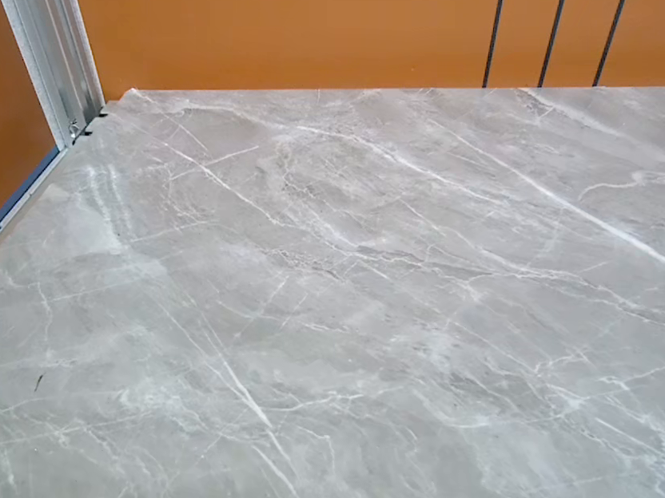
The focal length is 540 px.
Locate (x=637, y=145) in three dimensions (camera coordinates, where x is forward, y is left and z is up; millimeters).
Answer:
(357, -171, 52)

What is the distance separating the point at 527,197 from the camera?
32.0cm

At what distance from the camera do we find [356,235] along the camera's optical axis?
300 mm

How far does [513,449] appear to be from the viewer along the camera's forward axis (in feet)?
0.672

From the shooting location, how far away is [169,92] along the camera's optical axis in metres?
0.445

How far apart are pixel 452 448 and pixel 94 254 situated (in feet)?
0.696

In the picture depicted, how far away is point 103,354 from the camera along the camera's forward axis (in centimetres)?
23.7

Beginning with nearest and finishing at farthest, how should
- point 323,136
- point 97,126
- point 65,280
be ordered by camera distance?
point 65,280
point 323,136
point 97,126

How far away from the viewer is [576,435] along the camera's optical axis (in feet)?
0.689

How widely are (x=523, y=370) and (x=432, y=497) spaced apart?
2.71 inches

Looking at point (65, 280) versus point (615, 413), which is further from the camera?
point (65, 280)

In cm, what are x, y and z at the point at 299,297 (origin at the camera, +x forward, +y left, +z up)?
(26.5, 1.8, -2.3)

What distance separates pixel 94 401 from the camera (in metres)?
0.217

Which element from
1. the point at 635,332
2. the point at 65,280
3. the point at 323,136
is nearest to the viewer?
the point at 635,332

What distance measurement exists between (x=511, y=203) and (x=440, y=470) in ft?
0.536

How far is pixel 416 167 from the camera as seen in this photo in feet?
1.142

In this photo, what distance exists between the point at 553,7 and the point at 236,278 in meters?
0.288

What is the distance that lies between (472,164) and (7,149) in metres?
0.341

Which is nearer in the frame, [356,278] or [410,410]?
[410,410]

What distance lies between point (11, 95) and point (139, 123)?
10.5 centimetres

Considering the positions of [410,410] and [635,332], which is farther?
[635,332]

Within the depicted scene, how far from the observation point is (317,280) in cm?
27.3

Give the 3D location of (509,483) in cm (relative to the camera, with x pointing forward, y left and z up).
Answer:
(19.5, -6.0, -7.8)
